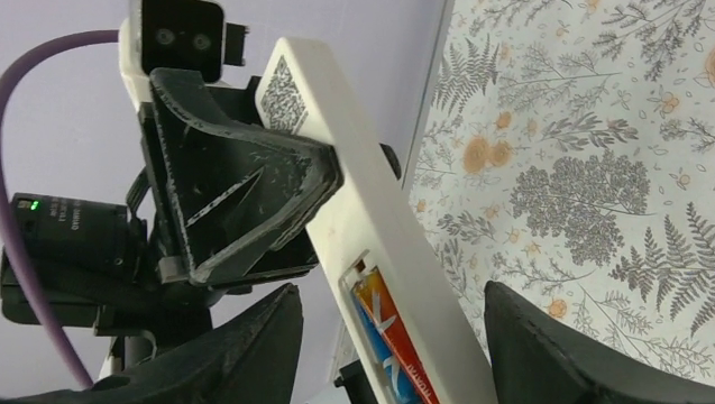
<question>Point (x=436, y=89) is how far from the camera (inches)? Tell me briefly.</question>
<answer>26.5 inches or so.</answer>
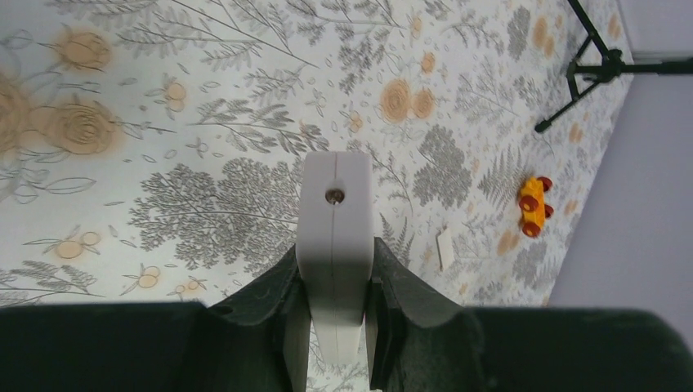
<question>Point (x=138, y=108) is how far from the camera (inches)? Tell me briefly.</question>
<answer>7.7 inches or so.</answer>
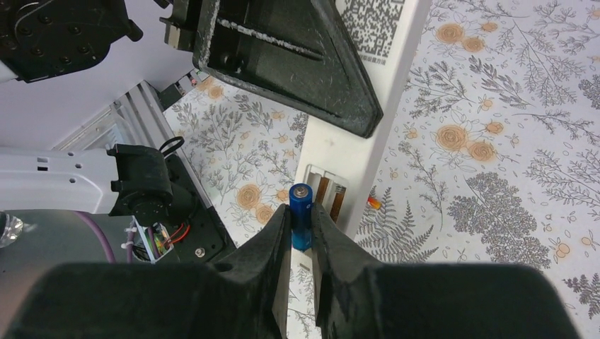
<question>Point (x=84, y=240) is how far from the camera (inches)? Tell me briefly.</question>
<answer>20.7 inches or so.</answer>
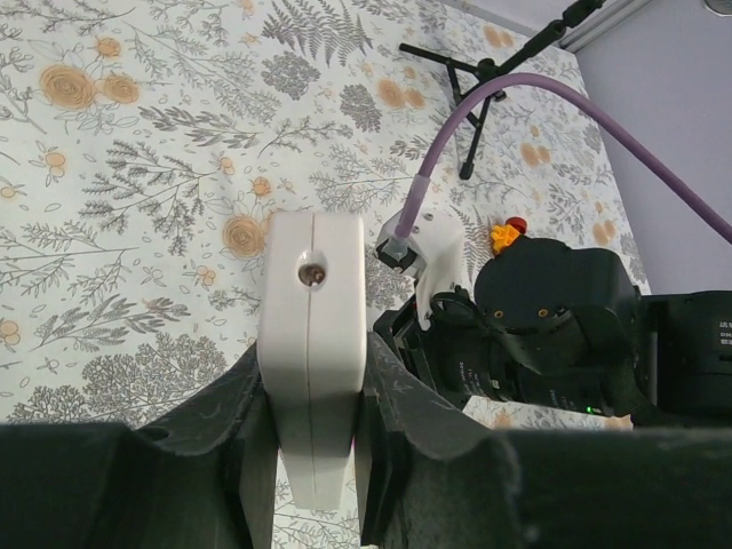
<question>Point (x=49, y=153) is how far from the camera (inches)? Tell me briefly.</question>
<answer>13.8 inches or so.</answer>
